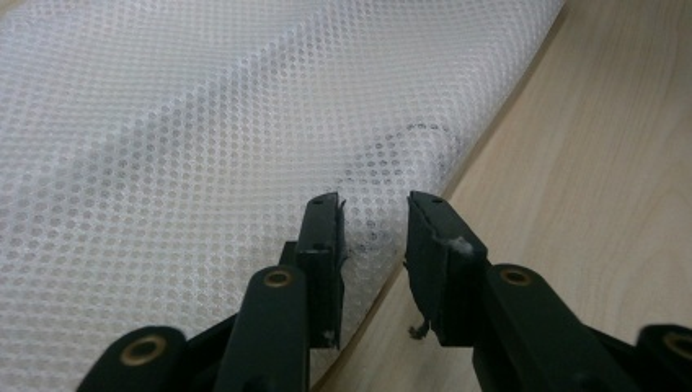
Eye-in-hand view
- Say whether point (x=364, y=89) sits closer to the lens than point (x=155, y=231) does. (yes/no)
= No
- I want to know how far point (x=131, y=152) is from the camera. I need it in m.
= 0.13
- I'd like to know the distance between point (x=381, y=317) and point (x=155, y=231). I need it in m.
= 0.08
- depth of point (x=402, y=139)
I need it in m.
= 0.12
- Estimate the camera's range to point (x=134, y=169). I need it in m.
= 0.12
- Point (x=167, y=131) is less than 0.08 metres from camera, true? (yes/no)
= No
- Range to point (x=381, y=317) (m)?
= 0.12
